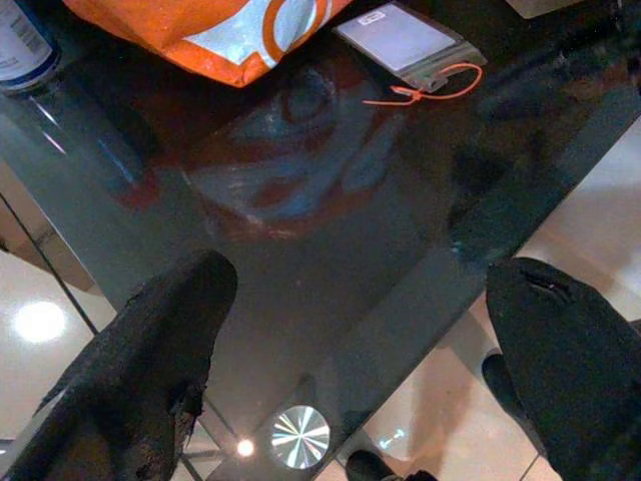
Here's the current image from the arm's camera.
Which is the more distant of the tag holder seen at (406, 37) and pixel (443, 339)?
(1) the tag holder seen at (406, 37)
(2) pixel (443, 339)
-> 1
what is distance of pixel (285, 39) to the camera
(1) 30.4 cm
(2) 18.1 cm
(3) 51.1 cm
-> 1
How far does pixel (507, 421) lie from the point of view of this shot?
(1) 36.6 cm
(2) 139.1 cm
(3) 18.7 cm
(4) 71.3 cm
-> 4
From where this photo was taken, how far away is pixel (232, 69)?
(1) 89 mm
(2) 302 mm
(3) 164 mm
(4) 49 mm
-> 2
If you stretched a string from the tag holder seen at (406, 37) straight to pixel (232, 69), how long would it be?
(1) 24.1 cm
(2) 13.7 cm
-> 2
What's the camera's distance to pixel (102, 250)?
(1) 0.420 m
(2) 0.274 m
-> 2
